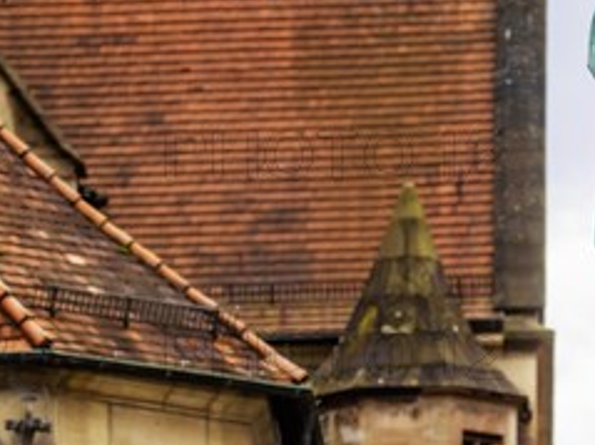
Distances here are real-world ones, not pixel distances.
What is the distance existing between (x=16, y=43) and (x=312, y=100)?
11.1ft

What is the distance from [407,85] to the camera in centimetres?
5196

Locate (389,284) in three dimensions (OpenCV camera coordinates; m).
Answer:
(0.78, 0.53, 46.90)

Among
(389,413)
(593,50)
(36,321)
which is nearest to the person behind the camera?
(593,50)

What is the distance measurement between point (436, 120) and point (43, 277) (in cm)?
1253

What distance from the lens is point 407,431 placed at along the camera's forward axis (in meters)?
46.8

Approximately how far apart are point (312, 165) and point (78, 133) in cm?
240

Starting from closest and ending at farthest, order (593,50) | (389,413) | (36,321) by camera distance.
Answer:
(593,50), (36,321), (389,413)

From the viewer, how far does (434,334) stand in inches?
1846

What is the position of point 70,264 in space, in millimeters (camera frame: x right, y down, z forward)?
(-1637, 306, 39947)

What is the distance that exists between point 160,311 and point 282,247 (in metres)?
10.1

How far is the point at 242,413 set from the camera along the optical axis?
40610mm

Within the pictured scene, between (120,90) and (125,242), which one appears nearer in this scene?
(125,242)

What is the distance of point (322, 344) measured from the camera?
160ft

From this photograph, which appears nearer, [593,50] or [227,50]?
[593,50]

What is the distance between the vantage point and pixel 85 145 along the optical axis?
51957mm

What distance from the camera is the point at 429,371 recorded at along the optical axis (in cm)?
4677

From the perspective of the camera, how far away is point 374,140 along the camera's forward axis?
51465 mm

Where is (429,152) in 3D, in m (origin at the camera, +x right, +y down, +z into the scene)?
(1.22, -0.65, 51.14)

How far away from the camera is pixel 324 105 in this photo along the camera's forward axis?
52.1 meters

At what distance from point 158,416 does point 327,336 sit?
29.3ft

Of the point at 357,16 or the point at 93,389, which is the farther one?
the point at 357,16

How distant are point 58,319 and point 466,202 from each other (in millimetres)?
12007
